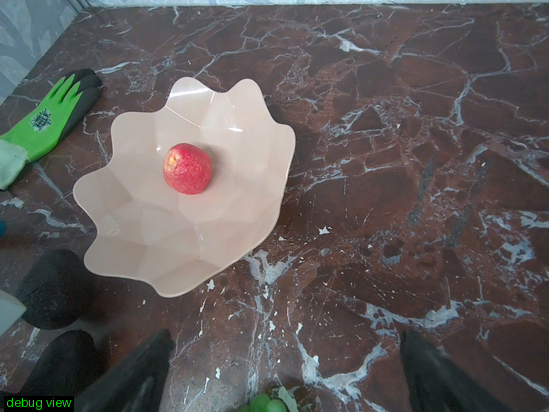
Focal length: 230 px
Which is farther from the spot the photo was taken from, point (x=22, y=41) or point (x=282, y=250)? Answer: point (x=22, y=41)
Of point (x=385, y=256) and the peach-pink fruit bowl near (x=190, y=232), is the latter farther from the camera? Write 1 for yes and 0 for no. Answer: 1
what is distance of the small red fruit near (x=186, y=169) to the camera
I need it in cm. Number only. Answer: 27.4
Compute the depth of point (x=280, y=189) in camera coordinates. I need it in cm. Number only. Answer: 24.3
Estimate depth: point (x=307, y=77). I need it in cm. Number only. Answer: 36.3
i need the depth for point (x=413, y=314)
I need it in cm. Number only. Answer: 21.9
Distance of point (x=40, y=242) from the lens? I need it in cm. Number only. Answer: 34.6
